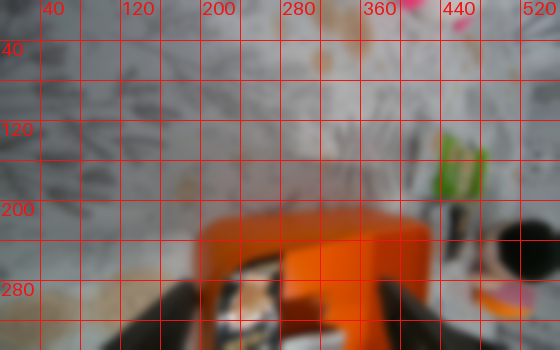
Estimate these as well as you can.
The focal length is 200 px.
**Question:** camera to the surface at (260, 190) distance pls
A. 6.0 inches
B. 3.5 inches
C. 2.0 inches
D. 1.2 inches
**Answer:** A

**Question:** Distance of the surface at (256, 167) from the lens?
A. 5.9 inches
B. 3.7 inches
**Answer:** A

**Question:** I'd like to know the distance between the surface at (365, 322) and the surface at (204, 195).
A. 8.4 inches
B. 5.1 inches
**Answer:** A

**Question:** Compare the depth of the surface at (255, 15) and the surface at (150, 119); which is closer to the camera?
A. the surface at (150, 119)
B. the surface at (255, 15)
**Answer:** A

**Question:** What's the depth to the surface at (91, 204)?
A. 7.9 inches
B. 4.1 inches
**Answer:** B

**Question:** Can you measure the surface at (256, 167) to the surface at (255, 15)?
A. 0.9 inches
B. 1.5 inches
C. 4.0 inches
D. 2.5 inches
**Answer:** C

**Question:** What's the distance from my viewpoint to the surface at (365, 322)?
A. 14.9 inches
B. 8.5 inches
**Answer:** B

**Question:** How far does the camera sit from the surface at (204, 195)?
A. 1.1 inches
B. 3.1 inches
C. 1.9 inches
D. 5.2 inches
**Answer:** D

